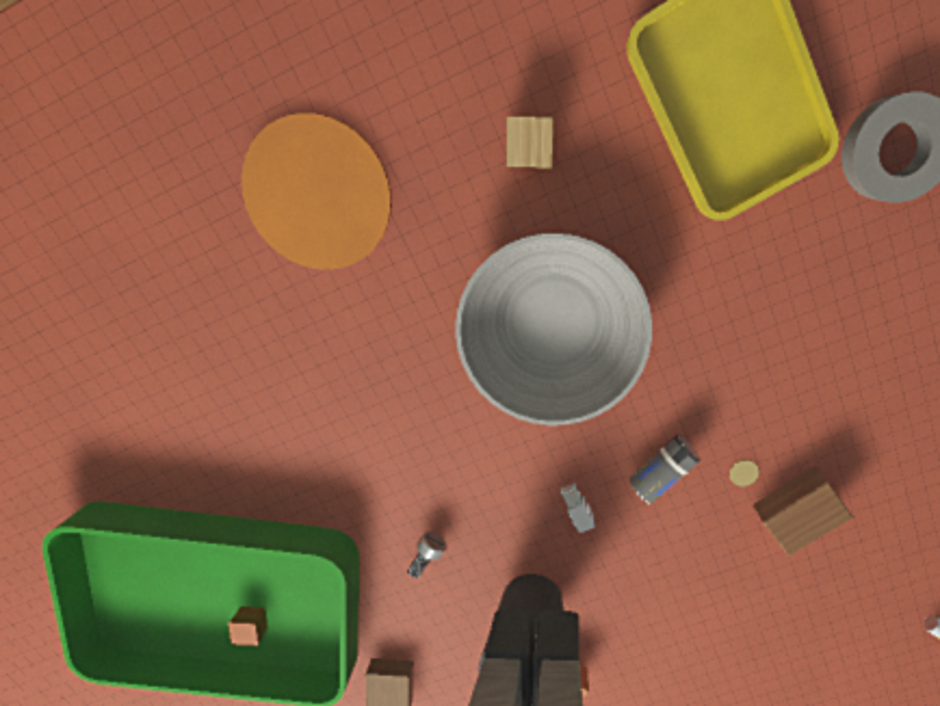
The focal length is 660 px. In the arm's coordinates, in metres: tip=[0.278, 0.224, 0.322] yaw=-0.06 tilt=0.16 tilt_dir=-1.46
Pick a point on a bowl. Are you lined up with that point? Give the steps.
Bowl: pixel (553, 330)
Where the gripper would land: (553, 322)
Error right in the picture ≈ 0.000 m
Error up in the picture ≈ -0.006 m
Picture right, in the arm's axes = (cos(yaw), sin(yaw)) = (cos(-0.06), sin(-0.06)) = (0.998, -0.060)
Picture up, in the arm's axes = (-sin(yaw), cos(yaw)) = (0.060, 0.998)
Move = error right · picture right + error up · picture up = 0.000 · (0.998, -0.060) + (-0.006) · (0.060, 0.998) = (0.000, -0.006) m
Goal = tip + move = (0.278, 0.224) + (0.000, -0.006) = (0.278, 0.218) m
Length of the move = √(0.000² + (-0.006)²) = 0.006 m
Lined up (within 0.02 m)? 0.006 < 0.02, so yes
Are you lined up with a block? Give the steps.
Block: pixel (529, 141)
Where the gripper would land: (553, 322)
Error right in the picture ≈ -0.013 m
Error up in the picture ≈ 0.115 m
Picture right, in the arm's axes = (cos(yaw), sin(yaw)) = (cos(-0.06), sin(-0.06)) = (0.998, -0.060)
Picture up, in the arm's axes = (-sin(yaw), cos(yaw)) = (0.060, 0.998)
Move = error right · picture right + error up · picture up = -0.013 · (0.998, -0.060) + 0.115 · (0.060, 0.998) = (-0.006, 0.116) m
Goal = tip + move = (0.278, 0.224) + (-0.006, 0.116) = (0.272, 0.340) m
Length of the move = √((-0.006)² + 0.116²) = 0.116 m
Lined up (within 0.02 m)? 0.116 ≥ 0.02, so no
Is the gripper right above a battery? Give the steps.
Battery: pixel (663, 468)
Where the gripper would land: (553, 322)
Error right in the picture ≈ 0.080 m
Error up in the picture ≈ -0.104 m
Picture right, in the arm's axes = (cos(yaw), sin(yaw)) = (cos(-0.06), sin(-0.06)) = (0.998, -0.060)
Picture up, in the arm's axes = (-sin(yaw), cos(yaw)) = (0.060, 0.998)
Move = error right · picture right + error up · picture up = 0.080 · (0.998, -0.060) + (-0.104) · (0.060, 0.998) = (0.074, -0.109) m
Goal = tip + move = (0.278, 0.224) + (0.074, -0.109) = (0.352, 0.115) m
Length of the move = √(0.074² + (-0.109)²) = 0.132 m
Lined up (within 0.02 m)? 0.132 ≥ 0.02, so no
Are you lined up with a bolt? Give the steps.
Bolt: pixel (427, 551)
Where the gripper would land: (553, 322)
Error right in the picture ≈ -0.100 m
Error up in the picture ≈ -0.177 m
Picture right, in the arm's axes = (cos(yaw), sin(yaw)) = (cos(-0.06), sin(-0.06)) = (0.998, -0.060)
Picture up, in the arm's axes = (-sin(yaw), cos(yaw)) = (0.060, 0.998)
Move = error right · picture right + error up · picture up = -0.100 · (0.998, -0.060) + (-0.177) · (0.060, 0.998) = (-0.110, -0.171) m
Goal = tip + move = (0.278, 0.224) + (-0.110, -0.171) = (0.168, 0.053) m
Length of the move = √((-0.110)² + (-0.171)²) = 0.203 m
Lined up (within 0.02 m)? 0.203 ≥ 0.02, so no
